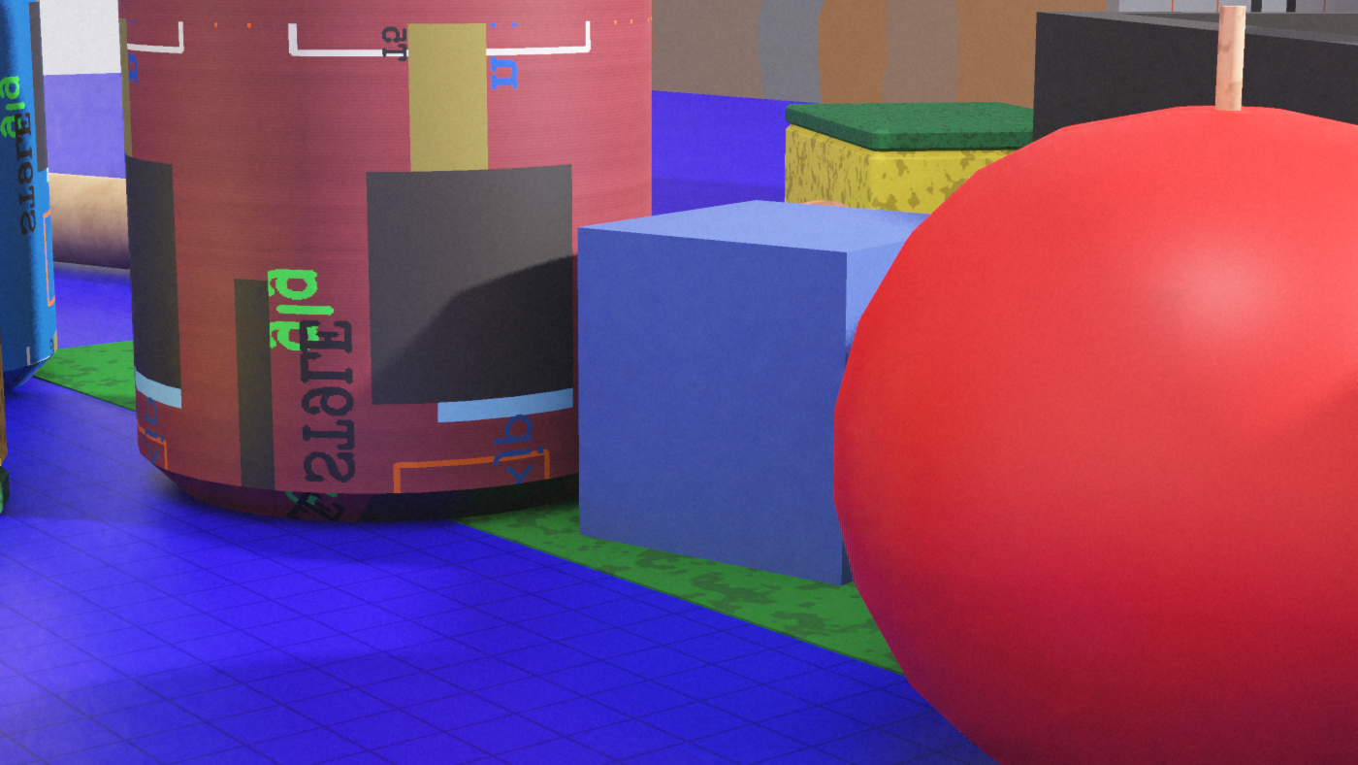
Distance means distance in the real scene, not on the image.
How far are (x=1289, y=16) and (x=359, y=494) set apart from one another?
0.769 ft

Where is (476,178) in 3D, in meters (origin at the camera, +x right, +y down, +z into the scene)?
(-0.030, -0.031, 0.331)

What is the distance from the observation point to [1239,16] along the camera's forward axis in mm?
217

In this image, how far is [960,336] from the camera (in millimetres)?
205

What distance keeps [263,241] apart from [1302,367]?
0.184 metres

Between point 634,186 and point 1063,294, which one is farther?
point 634,186

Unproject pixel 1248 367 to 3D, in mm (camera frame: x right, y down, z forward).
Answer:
(49, -1, 190)

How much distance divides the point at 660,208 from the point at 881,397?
0.569m

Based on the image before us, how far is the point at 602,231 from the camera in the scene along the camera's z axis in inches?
12.77

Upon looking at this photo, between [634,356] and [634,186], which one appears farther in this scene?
[634,186]

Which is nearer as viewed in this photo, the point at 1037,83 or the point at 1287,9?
the point at 1037,83

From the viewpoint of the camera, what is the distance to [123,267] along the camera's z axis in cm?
61.1

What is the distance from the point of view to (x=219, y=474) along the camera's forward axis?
0.342 metres

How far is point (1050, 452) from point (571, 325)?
158 millimetres

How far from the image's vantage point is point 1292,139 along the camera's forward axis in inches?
8.14

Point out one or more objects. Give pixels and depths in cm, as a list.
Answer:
- block (724, 377): 31.5 cm

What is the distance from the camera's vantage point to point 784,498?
31.2cm

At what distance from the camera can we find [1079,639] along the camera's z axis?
0.647 ft
